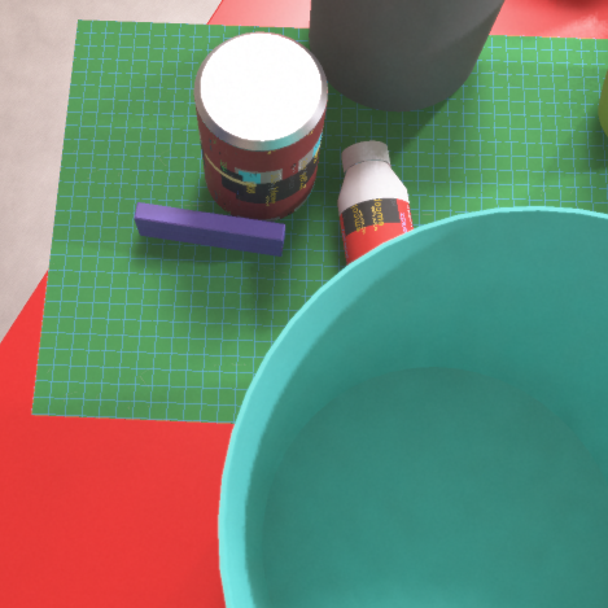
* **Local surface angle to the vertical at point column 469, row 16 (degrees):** 1
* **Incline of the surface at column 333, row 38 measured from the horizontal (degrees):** 89
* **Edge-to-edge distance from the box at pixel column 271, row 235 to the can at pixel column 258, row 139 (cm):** 0.8
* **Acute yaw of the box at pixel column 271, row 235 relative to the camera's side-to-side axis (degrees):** 8
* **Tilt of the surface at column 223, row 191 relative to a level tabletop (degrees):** 90
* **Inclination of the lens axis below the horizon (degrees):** 73
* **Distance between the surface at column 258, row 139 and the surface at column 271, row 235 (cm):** 8.4
